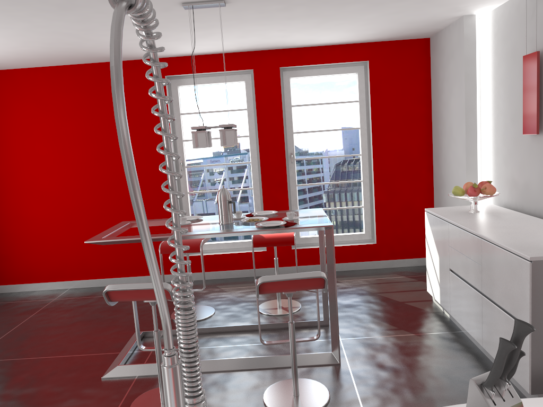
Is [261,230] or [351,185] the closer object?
[261,230]

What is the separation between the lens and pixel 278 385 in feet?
10.0

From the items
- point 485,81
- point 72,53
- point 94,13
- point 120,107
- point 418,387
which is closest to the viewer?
point 120,107

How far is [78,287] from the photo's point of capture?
5.65m

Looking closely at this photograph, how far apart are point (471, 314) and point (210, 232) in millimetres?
1952

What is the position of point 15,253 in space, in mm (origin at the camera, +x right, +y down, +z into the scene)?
(-3058, 599, 5620)

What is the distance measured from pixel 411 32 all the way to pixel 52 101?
4028mm

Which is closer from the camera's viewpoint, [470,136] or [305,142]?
[470,136]

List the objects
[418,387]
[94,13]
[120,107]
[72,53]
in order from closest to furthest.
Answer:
[120,107], [418,387], [94,13], [72,53]

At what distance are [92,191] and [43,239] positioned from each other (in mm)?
845

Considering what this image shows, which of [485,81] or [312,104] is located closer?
[485,81]

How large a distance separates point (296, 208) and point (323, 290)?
292cm

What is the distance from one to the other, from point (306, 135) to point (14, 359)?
12.0ft

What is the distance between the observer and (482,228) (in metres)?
3.31

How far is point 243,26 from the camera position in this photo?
4.12 metres

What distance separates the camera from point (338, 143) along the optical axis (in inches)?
217

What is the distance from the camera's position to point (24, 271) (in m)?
5.65

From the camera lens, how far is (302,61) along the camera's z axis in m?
5.28

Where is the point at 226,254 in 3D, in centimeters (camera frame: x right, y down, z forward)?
(-54, 61, 559)

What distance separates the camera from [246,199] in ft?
18.5

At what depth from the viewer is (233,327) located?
4014 millimetres

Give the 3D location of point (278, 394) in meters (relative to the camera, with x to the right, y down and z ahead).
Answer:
(0.04, 1.20, 2.96)

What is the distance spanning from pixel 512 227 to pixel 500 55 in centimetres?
169
